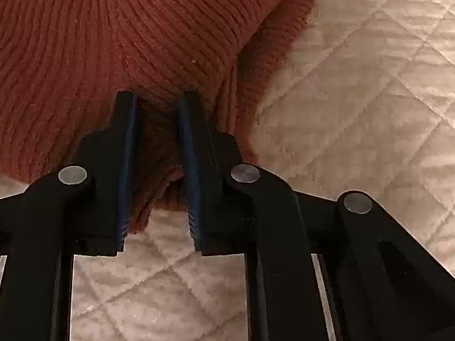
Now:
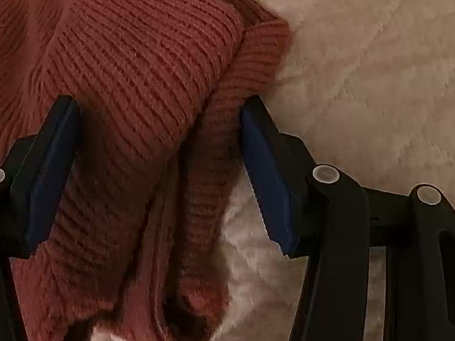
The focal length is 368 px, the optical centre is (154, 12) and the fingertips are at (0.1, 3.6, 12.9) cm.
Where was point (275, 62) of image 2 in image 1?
[307, 13]
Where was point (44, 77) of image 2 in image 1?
out of view
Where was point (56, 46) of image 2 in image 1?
out of view
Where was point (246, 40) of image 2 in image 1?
out of view
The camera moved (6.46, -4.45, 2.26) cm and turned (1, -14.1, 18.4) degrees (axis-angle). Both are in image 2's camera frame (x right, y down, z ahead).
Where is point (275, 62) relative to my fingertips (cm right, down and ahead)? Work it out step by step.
Match in image 1: (307, 13)
Lens distortion: noticeable, but triangulation still works here
Without the rotation = (307, 13) rotated by (-1, 14.1, -18.4) degrees = (418, -51)
Parallax in x = 418 - 275 = 143 px
Pixels from centre = 418 - 154 = 264 px
Depth = (focal length × move right - pixels from centre × move ahead) / parallax = (368 × 6.46 - 264 × 2.26) / 143 = (2377.28 - 596.64) / 143 = 1780.64 / 143 = 12.5 cm
Right of the camera ≈ 4.3 cm
Down from the camera ≈ 1.8 cm
From the fingertips = (right, down, depth) - fingertips = (4.3, 1.8, 12.5) - (0.1, 3.6, 12.9) = (4.2, -1.8, -0.4) cm
Would closing now pinch that exact spot? no
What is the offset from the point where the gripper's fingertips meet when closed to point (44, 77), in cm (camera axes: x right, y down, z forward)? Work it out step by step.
Match in image 1: out of view, so can't triangulate
Estimated depth ≈ 13.6 cm
Right of the camera ≈ -4.3 cm
Down from the camera ≈ 2.5 cm
From the fingertips = (right, down, depth) - fingertips = (-4.3, 2.5, 13.6) - (0.1, 3.6, 12.9) = (-4.4, -1.1, 0.7) cm
Would closing now pinch that exact spot? maybe
